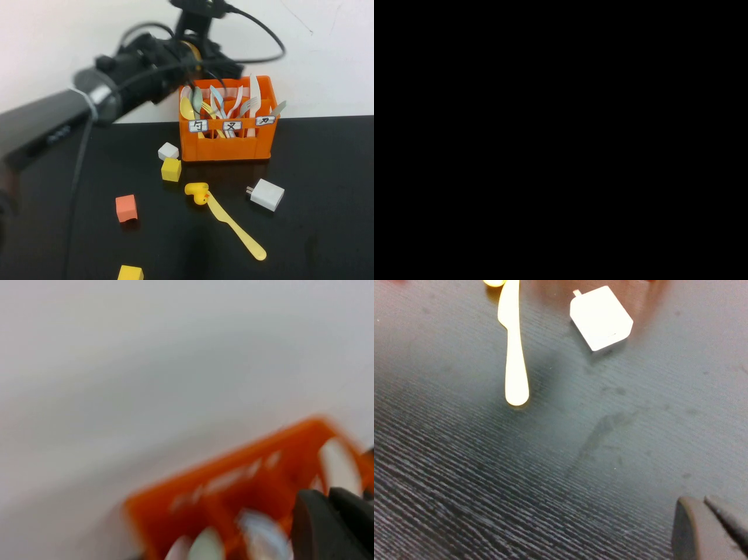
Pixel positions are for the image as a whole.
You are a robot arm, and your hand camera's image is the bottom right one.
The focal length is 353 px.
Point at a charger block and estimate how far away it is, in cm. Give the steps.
Pixel: (601, 318)
Opposite edges: (584, 293), (616, 342)
Size in the image = √((616 - 584)² + (342 - 293)²) = 59 px
True size ≈ 6.1 cm
Depth = focal length × true size / size in the image = 353 × 6.1 / 59 = 36.5 cm
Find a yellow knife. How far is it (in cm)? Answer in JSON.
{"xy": [512, 345], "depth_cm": 37.9}
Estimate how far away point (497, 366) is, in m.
0.370
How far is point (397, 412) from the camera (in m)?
0.348
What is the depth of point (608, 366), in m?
0.372
